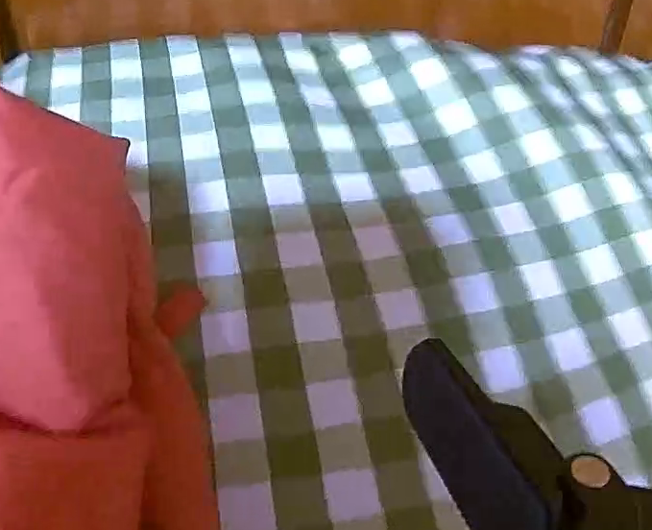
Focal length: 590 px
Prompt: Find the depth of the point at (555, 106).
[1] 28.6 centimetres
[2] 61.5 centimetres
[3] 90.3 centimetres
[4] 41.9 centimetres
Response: 1

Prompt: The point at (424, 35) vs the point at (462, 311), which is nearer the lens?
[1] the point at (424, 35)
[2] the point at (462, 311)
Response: 2

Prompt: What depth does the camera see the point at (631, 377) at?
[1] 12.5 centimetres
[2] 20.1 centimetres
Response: 2

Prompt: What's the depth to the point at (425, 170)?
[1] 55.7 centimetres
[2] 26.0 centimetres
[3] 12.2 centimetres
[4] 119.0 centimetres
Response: 2

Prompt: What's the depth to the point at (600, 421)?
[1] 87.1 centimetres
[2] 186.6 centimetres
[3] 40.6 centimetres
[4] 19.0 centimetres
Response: 4

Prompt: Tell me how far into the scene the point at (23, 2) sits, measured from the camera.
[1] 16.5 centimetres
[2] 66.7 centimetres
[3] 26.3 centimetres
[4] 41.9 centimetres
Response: 3

